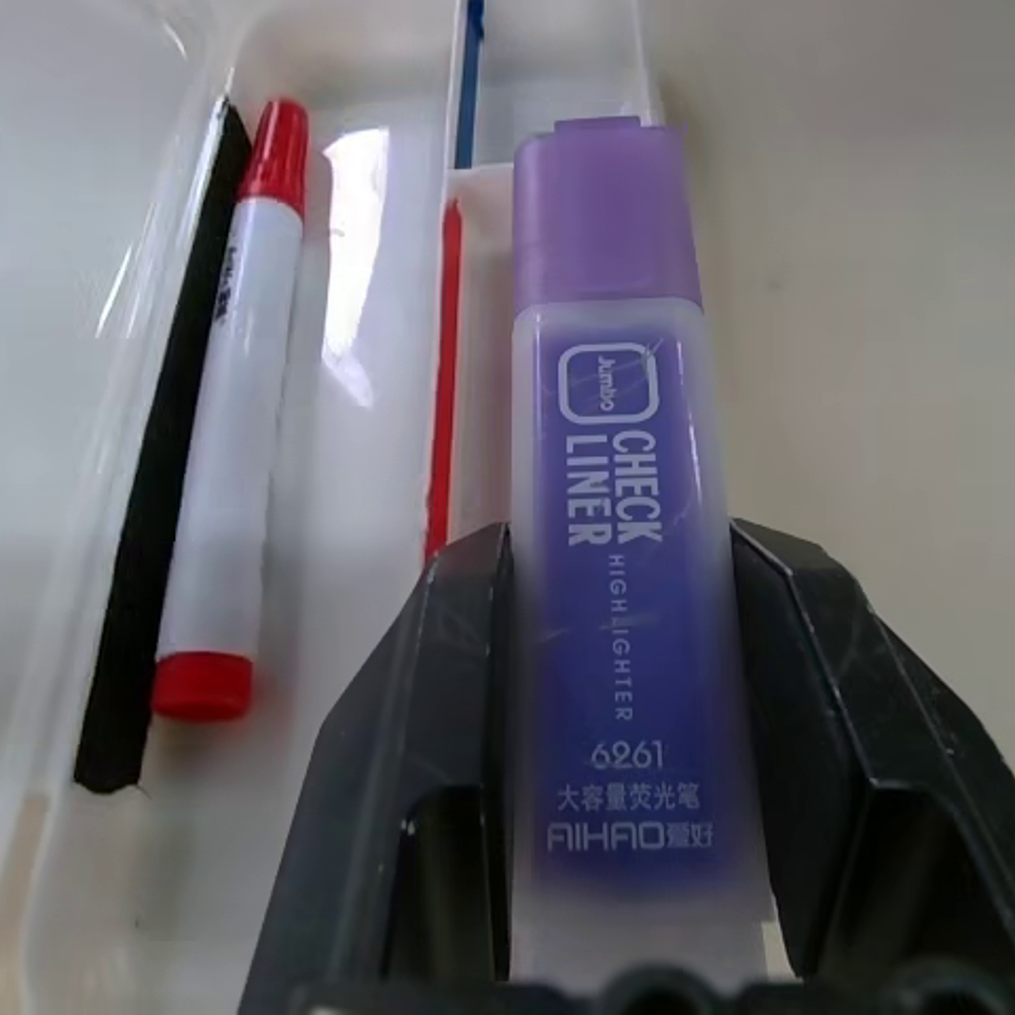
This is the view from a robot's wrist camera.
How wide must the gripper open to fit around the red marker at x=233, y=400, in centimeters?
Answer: approx. 1.3 centimeters
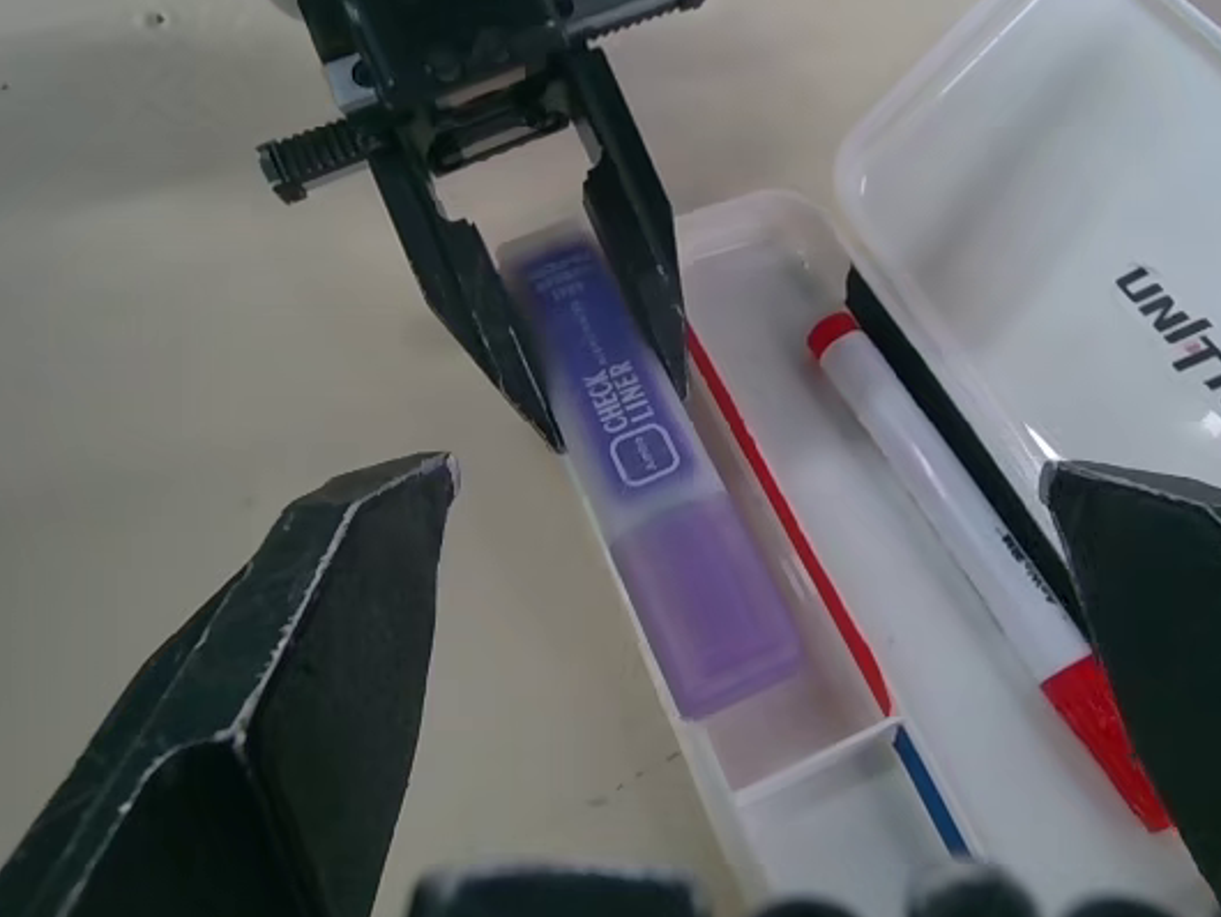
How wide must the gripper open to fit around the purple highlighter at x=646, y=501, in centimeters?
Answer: approx. 2.5 centimeters
